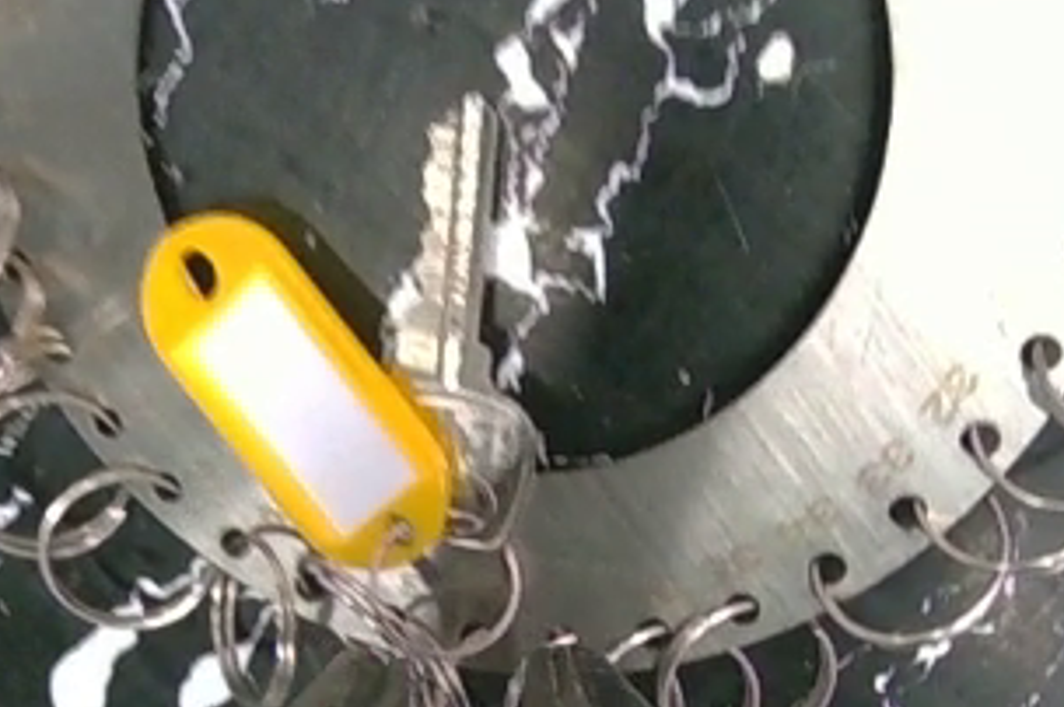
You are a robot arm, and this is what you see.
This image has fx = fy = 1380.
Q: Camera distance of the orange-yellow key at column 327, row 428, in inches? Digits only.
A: 6.6
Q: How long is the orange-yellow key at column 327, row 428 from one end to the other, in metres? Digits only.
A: 0.050
